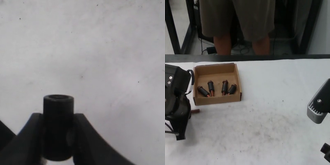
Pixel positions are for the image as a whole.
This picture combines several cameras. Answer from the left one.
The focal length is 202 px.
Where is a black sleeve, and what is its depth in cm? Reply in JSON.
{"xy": [58, 132], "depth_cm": 10.9}
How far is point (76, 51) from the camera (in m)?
0.291
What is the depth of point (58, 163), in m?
0.305
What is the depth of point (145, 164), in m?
0.310
